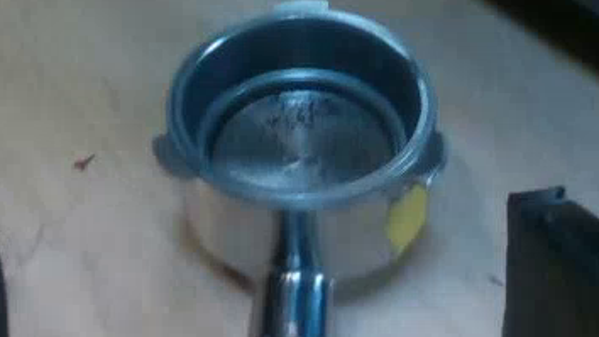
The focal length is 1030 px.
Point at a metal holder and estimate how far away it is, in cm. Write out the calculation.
Position in the image: (303, 114)
Endpoints: (203, 244), (424, 206)
Size in the image = √((424 − 203)² + (244 − 206)²) = 224 px
Real size ≈ 5.0 cm
Depth = focal length × real size / size in the image = 1030 × 5.0 / 224 = 23.0 cm
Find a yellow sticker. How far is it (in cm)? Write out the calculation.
Position in the image: (405, 220)
Endpoints: (388, 237), (427, 197)
Size in the image = √((427 − 388)² + (237 − 197)²) = 56 px
Real size ≈ 1.2 cm
Depth = focal length × real size / size in the image = 1030 × 1.2 / 56 = 22.1 cm
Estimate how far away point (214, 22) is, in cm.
29.7
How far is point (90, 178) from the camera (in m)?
0.26
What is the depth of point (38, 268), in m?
0.24
